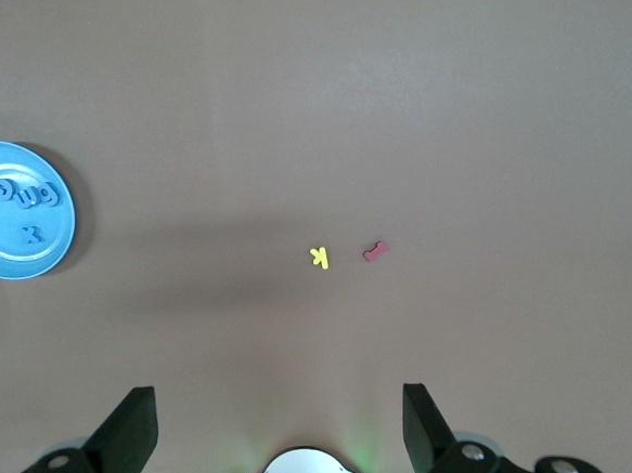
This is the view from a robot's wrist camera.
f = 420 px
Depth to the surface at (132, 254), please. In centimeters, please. 62.0 cm, roughly.
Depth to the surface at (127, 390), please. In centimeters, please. 66.9 cm, roughly.
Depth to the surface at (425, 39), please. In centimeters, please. 56.2 cm, roughly.
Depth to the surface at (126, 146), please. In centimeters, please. 58.6 cm, roughly.
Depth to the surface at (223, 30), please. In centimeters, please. 55.5 cm, roughly.
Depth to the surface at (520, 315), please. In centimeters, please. 65.0 cm, roughly.
